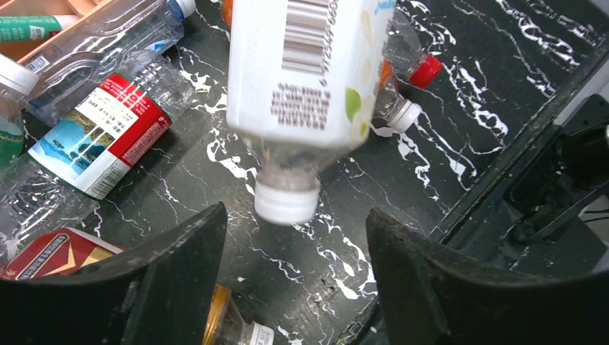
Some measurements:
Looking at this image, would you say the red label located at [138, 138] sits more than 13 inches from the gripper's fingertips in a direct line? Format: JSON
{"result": false}
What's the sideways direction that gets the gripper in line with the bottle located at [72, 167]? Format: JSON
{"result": "left"}
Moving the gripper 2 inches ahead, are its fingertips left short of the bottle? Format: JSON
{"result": true}
